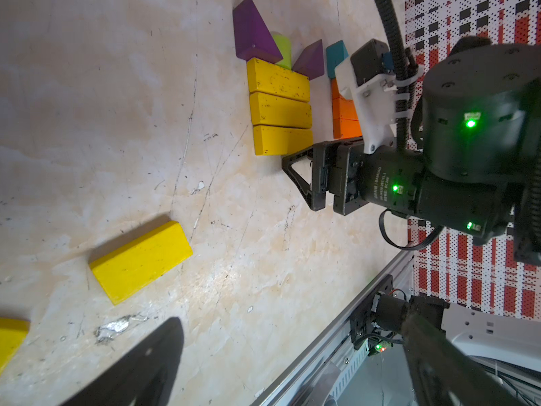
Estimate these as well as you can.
Q1. How far into the scene is the surface at 285,236, counting from the camera? No need to be exact.
A1. 0.30 metres.

Q2. Calculate the distance from the surface at 495,165 to the surface at 492,58. No need to be exact.
A2. 0.06 metres.

Q3. Find the distance between the surface at 495,165 and the camera. No need to be exact.
A3. 0.12 metres.

